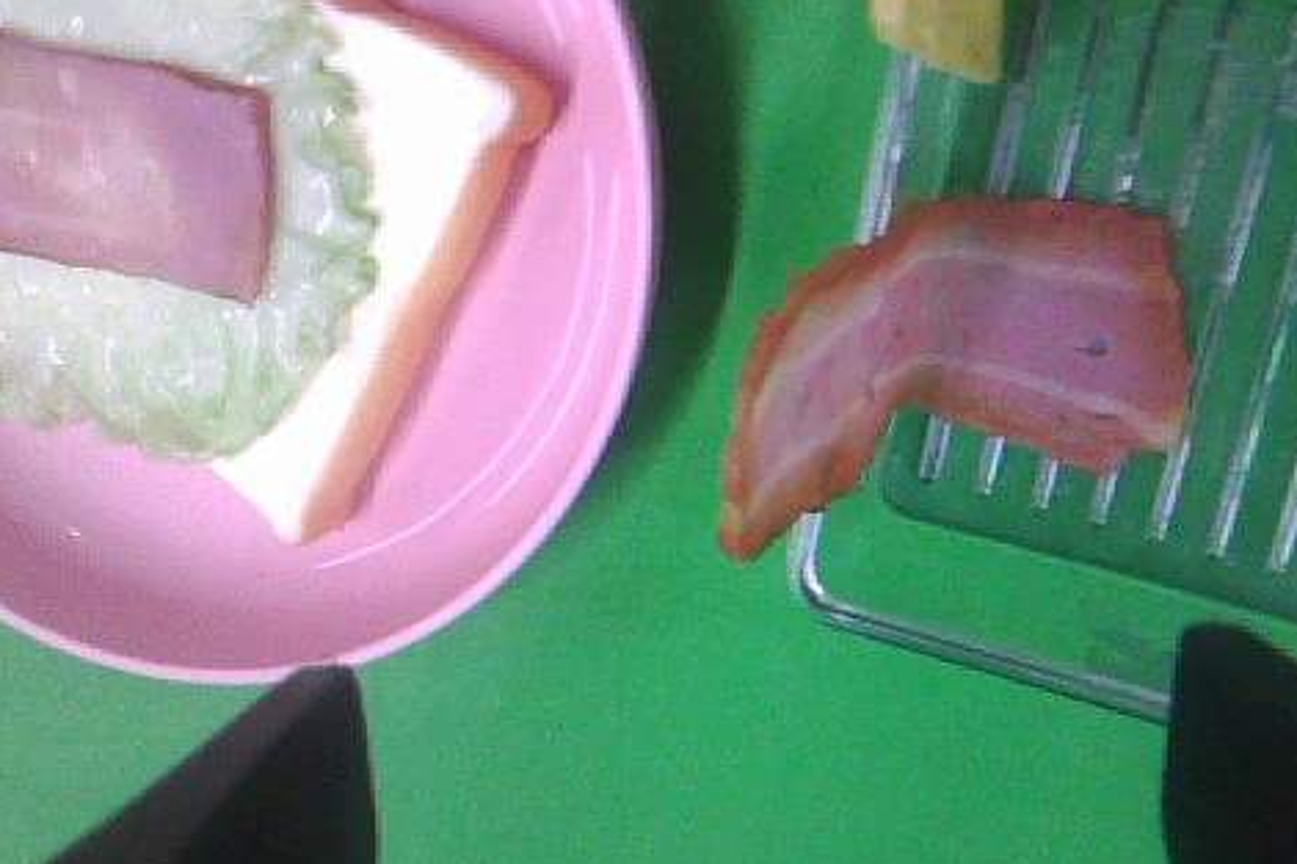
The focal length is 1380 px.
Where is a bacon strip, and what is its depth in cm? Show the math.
Location: (9, 144)
Endpoints: (40, 256), (82, 53)
Size in the image = sqrt((82 - 40)^2 + (256 - 53)^2) = 207 px
Real size: about 4.2 cm
Depth = focal length * real size / size in the image = 1380 * 4.2 / 207 = 28.0 cm
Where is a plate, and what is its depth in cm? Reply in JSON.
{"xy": [125, 558], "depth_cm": 30.7}
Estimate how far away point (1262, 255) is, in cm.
25.0
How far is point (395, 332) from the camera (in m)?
0.27
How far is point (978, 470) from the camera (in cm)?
26.9
